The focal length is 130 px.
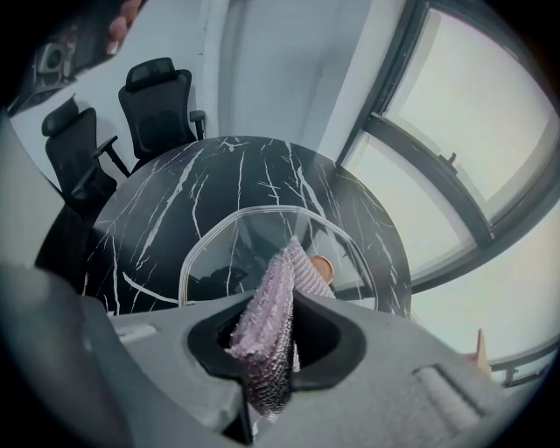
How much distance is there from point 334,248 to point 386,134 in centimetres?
64.0

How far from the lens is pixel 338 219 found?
0.929 feet

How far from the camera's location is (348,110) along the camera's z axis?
39.1 cm

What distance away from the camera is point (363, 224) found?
292 mm

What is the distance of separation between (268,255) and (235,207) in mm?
113

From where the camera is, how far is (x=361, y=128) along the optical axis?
49.2 centimetres

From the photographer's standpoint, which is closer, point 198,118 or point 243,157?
point 243,157

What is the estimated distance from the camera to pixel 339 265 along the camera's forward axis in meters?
0.217

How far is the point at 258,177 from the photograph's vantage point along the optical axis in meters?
0.314

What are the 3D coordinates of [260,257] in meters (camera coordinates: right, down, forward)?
(-0.033, 0.052, 0.200)

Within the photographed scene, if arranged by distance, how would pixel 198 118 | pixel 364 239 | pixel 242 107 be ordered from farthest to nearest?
pixel 242 107, pixel 198 118, pixel 364 239

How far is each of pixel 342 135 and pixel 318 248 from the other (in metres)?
0.573

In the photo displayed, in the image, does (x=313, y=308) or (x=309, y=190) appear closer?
(x=313, y=308)

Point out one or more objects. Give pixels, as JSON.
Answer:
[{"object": "cloth", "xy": [267, 325]}]

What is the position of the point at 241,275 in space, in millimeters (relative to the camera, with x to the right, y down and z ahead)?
(-57, 73, 179)

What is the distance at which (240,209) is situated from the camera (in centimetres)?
24.6

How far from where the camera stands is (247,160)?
35.1cm

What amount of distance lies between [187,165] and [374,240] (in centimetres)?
51.3
